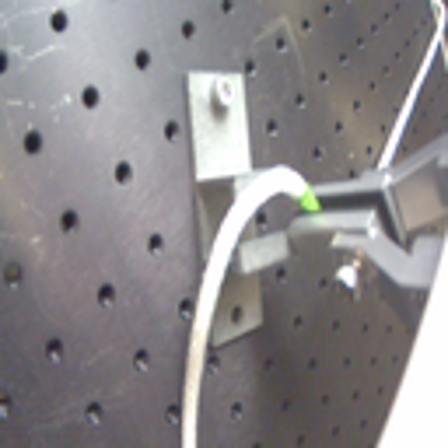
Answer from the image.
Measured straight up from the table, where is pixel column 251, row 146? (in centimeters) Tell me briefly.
Its height is 0.0 cm.

